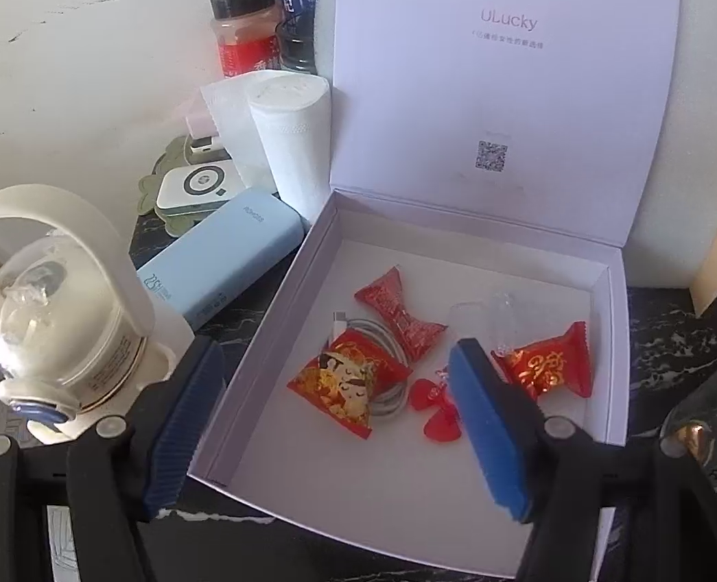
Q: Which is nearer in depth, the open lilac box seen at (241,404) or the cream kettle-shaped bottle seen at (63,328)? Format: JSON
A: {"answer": "cream kettle-shaped bottle"}
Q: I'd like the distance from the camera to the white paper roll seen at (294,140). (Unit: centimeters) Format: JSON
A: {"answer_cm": 26.7}
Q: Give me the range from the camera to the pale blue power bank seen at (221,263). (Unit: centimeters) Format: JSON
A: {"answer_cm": 30.9}
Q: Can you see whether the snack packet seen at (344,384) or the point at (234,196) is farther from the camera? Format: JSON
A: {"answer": "point at (234,196)"}
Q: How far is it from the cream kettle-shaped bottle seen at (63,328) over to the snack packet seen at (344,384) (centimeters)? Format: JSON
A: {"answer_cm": 15.1}
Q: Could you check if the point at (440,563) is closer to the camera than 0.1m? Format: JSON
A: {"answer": false}
